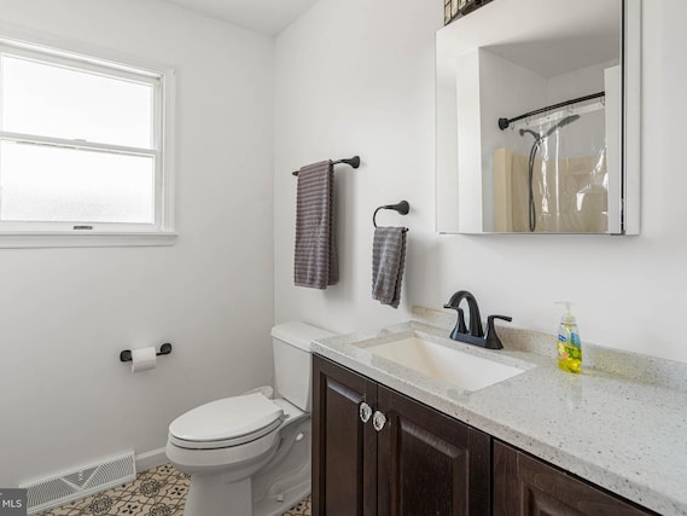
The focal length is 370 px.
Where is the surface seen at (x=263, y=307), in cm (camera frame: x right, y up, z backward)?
(-52, -32, -236)

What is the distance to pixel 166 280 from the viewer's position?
2021mm

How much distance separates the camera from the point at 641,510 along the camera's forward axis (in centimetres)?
55

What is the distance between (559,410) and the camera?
77 cm

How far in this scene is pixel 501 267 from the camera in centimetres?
123

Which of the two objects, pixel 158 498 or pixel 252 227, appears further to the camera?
pixel 252 227

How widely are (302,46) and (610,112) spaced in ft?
5.59

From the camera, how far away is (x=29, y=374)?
167 centimetres

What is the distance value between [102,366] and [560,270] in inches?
81.8

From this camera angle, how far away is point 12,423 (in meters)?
1.64

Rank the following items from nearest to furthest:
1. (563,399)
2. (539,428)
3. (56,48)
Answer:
(539,428), (563,399), (56,48)

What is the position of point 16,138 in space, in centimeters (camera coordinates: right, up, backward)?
(-151, 55, -165)

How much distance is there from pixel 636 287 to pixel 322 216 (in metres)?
1.23

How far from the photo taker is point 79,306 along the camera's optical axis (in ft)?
5.86

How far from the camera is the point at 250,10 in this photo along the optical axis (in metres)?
2.07

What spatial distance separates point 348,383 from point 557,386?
535 mm

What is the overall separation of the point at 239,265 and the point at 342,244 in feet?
2.51

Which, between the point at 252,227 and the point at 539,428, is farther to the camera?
the point at 252,227

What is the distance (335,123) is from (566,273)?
4.23ft

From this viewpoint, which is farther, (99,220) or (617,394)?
(99,220)

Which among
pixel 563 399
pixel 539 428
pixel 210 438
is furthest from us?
pixel 210 438

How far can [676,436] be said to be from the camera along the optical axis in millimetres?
671

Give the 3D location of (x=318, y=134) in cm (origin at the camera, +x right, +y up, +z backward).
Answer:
(-14, 67, -201)
